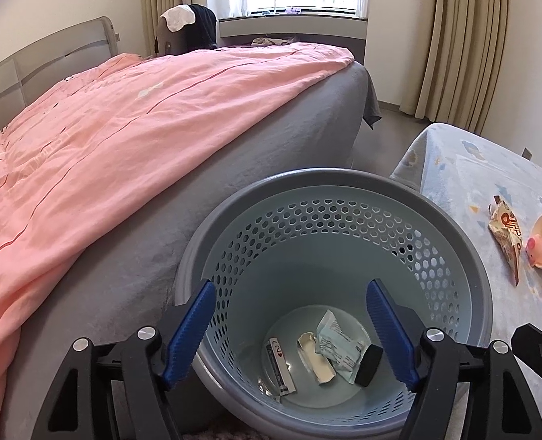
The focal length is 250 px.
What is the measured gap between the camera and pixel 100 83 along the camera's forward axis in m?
0.864

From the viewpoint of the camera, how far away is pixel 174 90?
0.334m

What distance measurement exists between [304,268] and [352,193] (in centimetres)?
13.1

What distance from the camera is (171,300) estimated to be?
0.181 meters

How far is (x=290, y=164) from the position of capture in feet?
1.114

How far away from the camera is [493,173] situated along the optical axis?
0.304 meters

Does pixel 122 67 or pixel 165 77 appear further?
pixel 122 67

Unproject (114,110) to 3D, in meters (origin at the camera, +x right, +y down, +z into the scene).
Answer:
(-0.259, -0.178, 0.316)

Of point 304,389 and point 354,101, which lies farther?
point 354,101

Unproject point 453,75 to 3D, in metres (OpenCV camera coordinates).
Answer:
(1.283, -1.067, 1.189)

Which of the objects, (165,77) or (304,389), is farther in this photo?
(165,77)

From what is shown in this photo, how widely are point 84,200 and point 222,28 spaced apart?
2616 mm

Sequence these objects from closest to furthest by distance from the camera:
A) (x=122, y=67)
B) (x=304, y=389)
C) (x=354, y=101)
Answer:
(x=304, y=389), (x=354, y=101), (x=122, y=67)

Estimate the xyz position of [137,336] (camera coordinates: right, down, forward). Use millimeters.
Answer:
(-47, 40, 70)

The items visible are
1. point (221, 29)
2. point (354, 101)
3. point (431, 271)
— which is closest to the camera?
point (431, 271)

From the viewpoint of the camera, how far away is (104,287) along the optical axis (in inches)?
6.33

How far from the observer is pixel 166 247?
0.201 meters

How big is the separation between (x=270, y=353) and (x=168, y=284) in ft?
0.791

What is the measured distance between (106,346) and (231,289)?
19.5cm

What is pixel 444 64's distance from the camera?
1161 mm

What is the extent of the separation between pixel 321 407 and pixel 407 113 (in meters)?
1.995

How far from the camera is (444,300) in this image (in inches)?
7.60

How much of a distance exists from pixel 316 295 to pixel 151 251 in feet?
0.925
